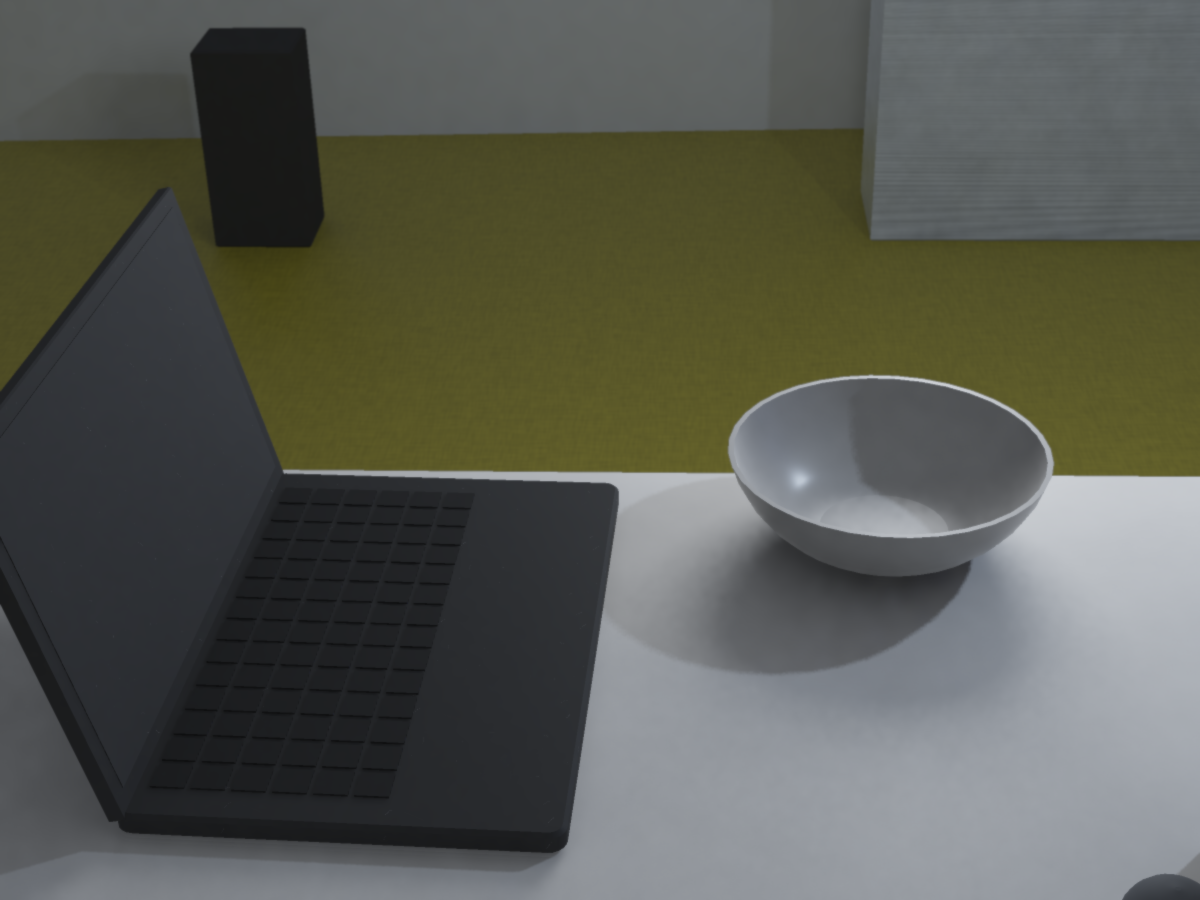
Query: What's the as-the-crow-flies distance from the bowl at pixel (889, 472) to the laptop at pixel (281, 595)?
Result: 35.9 cm
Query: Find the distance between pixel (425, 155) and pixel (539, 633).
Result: 254.9 cm
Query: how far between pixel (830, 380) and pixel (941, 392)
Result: 6.5 cm
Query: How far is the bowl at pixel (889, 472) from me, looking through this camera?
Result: 107.2 cm
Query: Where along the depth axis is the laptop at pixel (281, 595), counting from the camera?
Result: 96.8 cm
